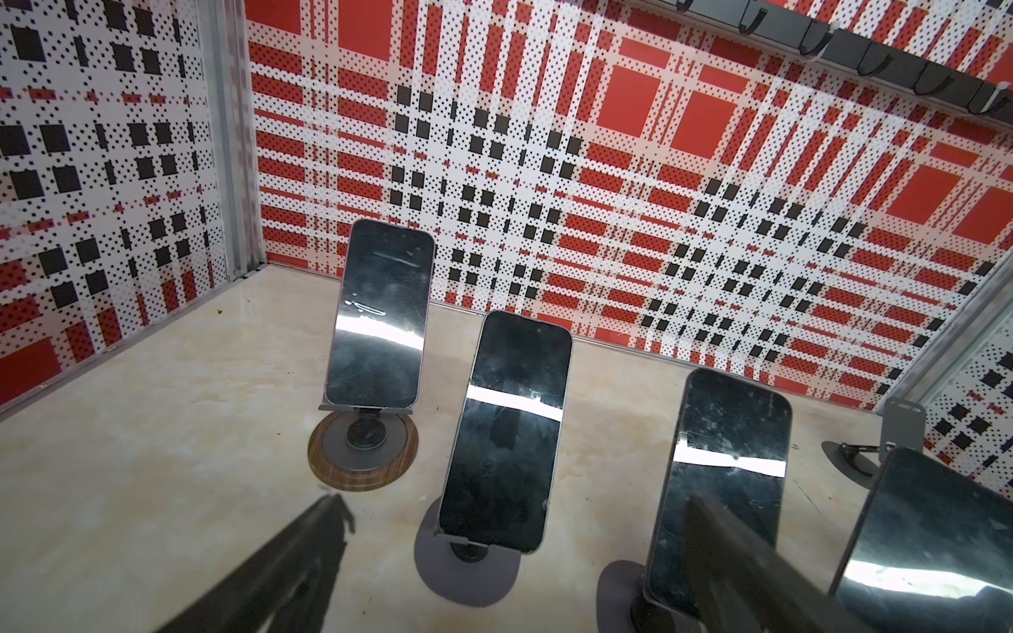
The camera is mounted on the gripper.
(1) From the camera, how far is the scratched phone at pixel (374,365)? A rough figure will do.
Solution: 291 mm
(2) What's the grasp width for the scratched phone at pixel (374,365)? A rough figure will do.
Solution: 70 mm
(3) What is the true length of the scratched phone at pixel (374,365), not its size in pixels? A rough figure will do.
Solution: 145 mm
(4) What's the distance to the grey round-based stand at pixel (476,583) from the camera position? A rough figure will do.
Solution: 259 mm
